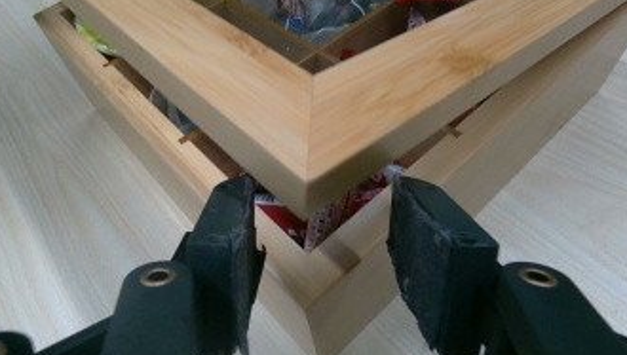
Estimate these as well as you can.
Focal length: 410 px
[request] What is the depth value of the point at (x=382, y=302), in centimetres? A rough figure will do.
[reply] Roughly 18 centimetres from the viewpoint.
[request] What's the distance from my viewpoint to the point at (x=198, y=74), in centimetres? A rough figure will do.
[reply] Somewhere near 9 centimetres.
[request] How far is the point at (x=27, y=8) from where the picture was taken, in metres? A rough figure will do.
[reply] Estimated at 0.37 metres.
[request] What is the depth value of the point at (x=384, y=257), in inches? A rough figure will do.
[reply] Maybe 5 inches.
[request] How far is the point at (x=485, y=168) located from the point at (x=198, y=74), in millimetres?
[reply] That's roughly 120 millimetres.
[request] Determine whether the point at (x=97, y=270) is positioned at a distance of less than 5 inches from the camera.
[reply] No
